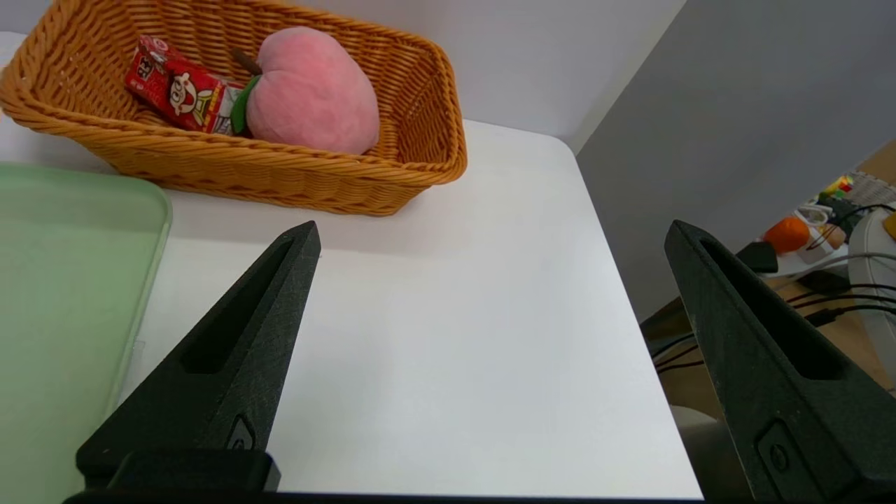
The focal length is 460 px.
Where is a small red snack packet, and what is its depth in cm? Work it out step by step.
Position in the image: (191, 95)
Opposite edges: (132, 60), (230, 117)
Apparent span = sqrt((230 - 132)^2 + (117 - 60)^2) = 113 px
Real span ≈ 9.1 cm
Depth = focal length * real span / apparent span = 460 * 9.1 / 113 = 37.0 cm
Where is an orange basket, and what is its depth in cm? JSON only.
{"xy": [157, 156], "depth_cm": 30.1}
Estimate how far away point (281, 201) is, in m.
0.37
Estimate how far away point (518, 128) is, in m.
0.55
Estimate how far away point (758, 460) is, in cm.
7.9
